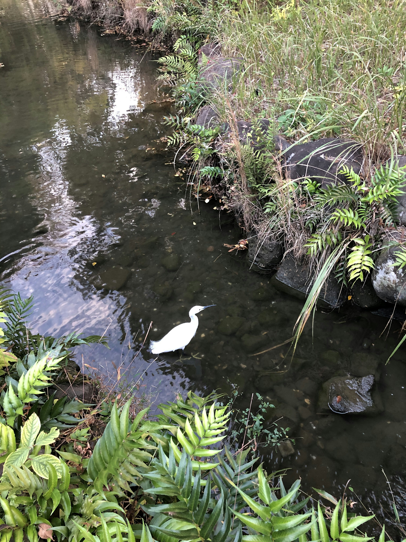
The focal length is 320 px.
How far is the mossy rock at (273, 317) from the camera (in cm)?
299.8
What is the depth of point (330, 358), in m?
2.656
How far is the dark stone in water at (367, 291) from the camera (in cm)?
285.9
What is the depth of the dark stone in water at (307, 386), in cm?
250.6
